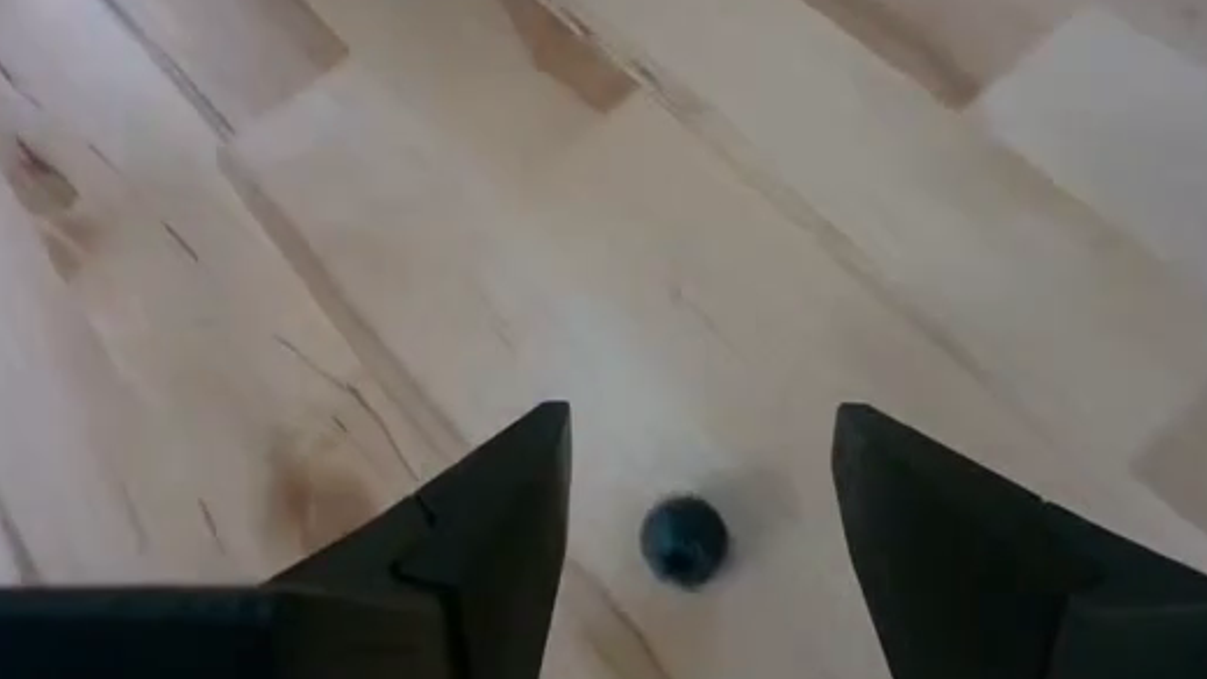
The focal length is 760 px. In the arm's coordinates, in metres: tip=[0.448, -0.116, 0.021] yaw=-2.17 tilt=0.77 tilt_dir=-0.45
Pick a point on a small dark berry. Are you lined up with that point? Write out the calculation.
Small dark berry: at (682, 542)
Spot straight below the gripper: (729, 473)
Error right in the image ~ -0.008 m
Error up in the image ~ -0.011 m
Image right, in the arm's axes = (cos(yaw), sin(yaw)) = (cos(-2.17), sin(-2.17)) = (-0.564, -0.826)
Image up, in the arm's axes = (-sin(yaw), cos(yaw)) = (0.826, -0.564)
Move = error right * image right + error up * image up = -0.008 * (-0.564, -0.826) + (-0.011) * (0.826, -0.564) = (-0.005, 0.013) m
New position = tip + move = (0.448, -0.116) + (-0.005, 0.013) = (0.443, -0.103) m
Length of the move = sqrt((-0.005)**2 + 0.013**2) = 0.014 m
Lined up (within 0.02 m)? 0.014 < 0.02, so yes
